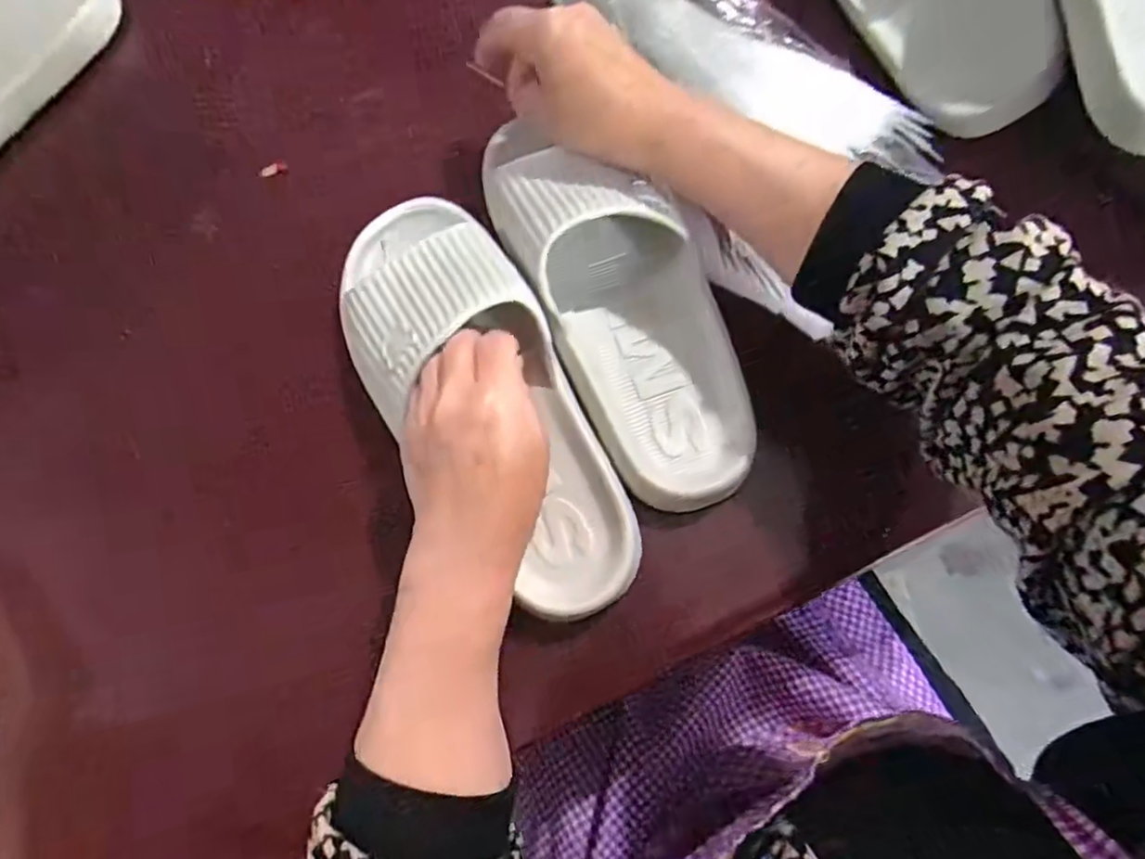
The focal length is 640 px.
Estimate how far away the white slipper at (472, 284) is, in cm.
36.3
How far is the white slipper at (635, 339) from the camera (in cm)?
38.5
